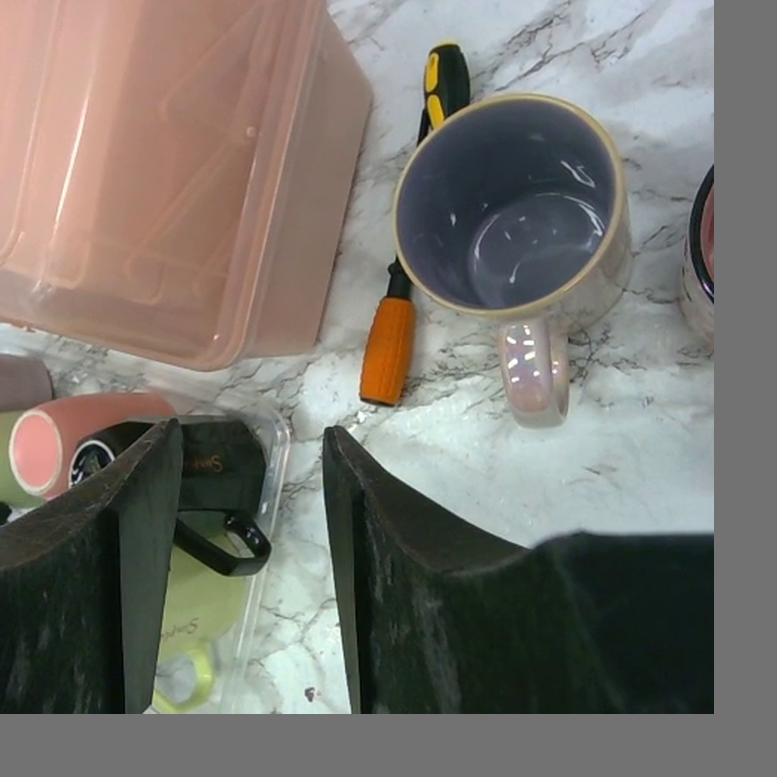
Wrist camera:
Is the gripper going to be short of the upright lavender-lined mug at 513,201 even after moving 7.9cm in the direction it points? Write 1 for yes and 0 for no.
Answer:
1
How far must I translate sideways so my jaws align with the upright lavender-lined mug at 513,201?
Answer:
14cm right
